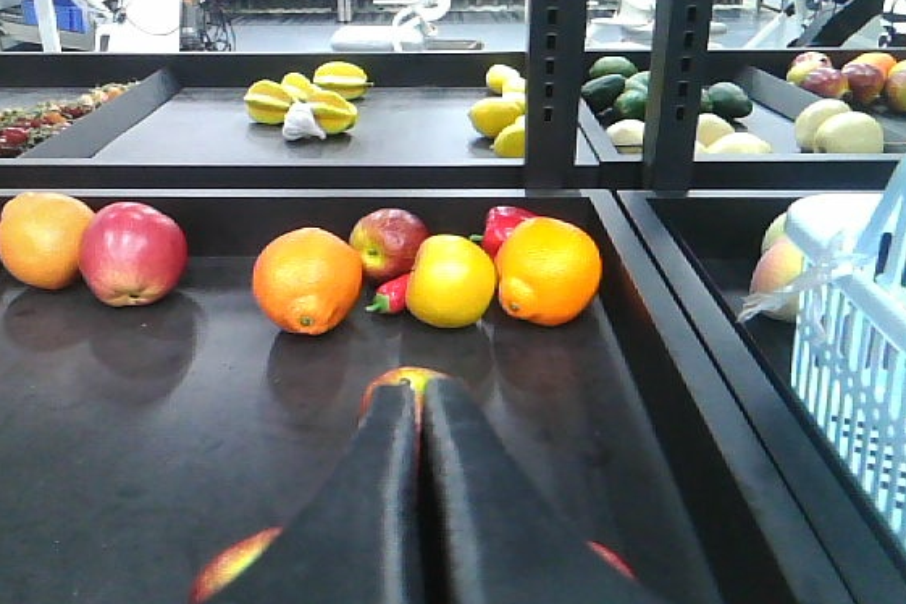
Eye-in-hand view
Input: To center the gripper on the basket at [874, 341], go left or right?
Output: Right
Input: gripper pushed 20cm where it points... still short of the basket at [874, 341]?
Output: Yep
